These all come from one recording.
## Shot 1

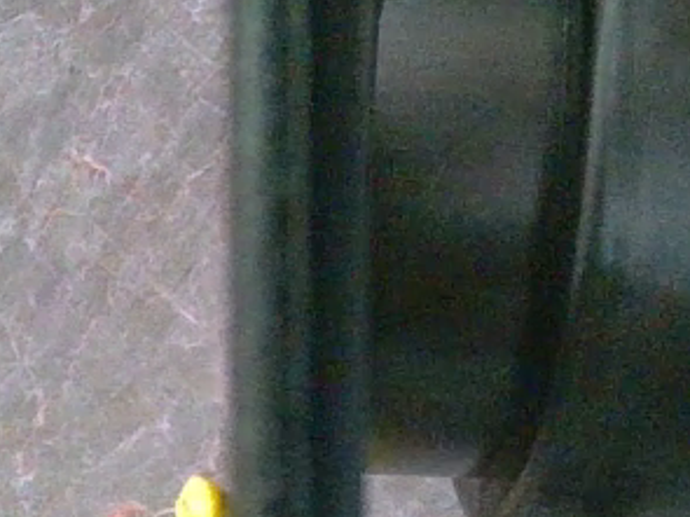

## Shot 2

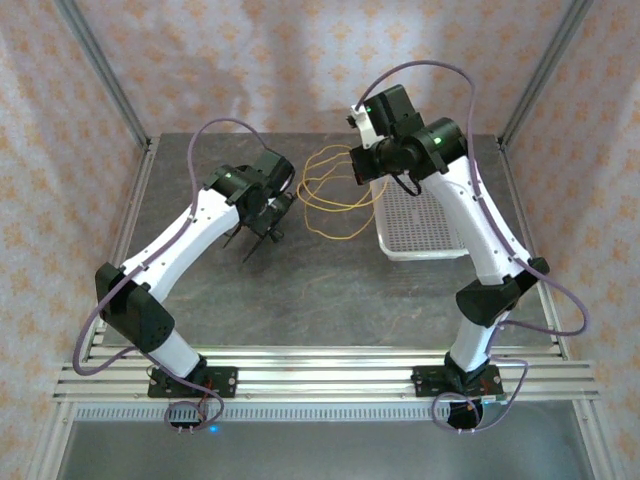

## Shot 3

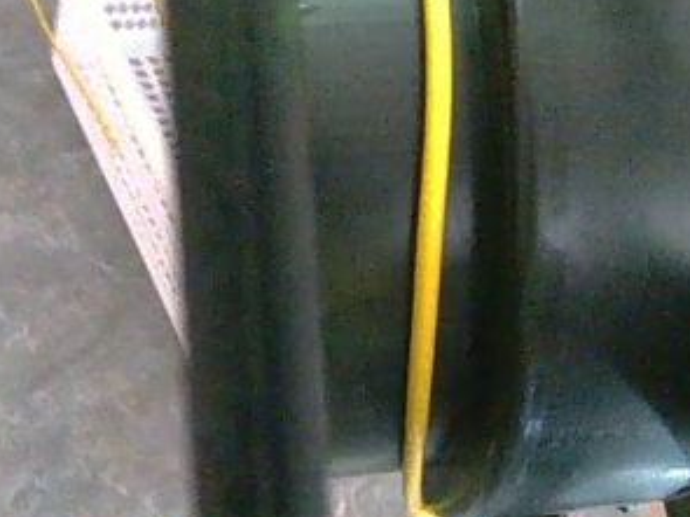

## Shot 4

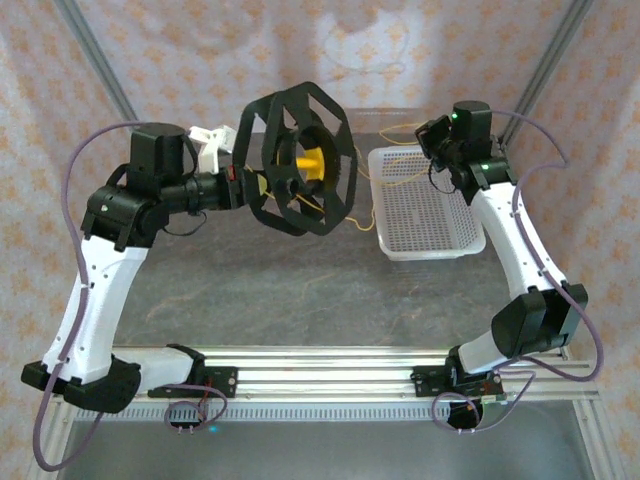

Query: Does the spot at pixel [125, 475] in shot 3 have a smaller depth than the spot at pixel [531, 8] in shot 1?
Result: No.
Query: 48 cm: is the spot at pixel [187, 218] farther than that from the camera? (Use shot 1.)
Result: No.
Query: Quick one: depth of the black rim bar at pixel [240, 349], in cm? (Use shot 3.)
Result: Around 4.1 cm.
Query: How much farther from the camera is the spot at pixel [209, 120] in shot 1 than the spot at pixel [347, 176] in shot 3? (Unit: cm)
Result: 24.4 cm.
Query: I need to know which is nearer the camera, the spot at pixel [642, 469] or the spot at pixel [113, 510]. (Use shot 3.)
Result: The spot at pixel [642, 469].
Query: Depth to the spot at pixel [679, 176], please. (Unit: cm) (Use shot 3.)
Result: Around 9.3 cm.
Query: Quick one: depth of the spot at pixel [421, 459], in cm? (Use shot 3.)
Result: Around 10.8 cm.
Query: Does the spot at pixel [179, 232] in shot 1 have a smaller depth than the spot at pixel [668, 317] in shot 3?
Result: No.
